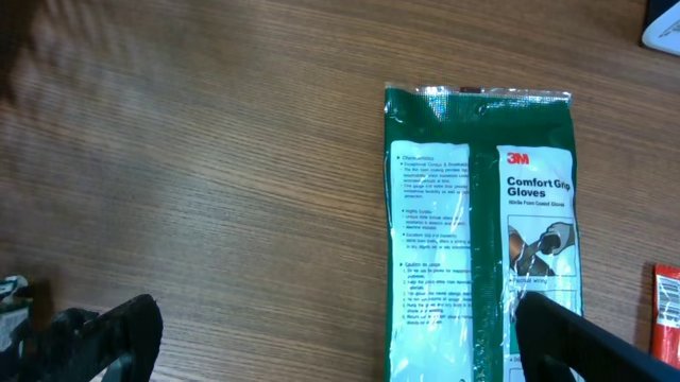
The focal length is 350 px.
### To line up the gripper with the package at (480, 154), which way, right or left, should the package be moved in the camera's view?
left

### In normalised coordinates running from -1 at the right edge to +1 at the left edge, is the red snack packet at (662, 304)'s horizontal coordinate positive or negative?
negative

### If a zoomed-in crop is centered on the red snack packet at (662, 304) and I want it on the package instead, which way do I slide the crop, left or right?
left

